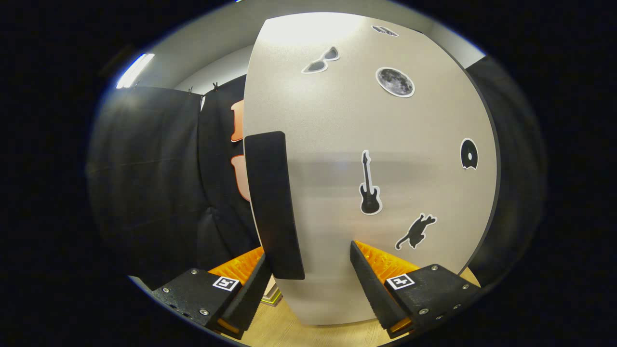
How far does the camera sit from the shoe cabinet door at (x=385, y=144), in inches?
5.3 inches
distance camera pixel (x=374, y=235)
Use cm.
14.5 centimetres
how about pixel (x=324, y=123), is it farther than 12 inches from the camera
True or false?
false
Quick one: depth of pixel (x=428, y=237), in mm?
140 millimetres
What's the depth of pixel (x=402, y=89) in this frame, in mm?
124 millimetres
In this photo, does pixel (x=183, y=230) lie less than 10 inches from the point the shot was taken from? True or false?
false
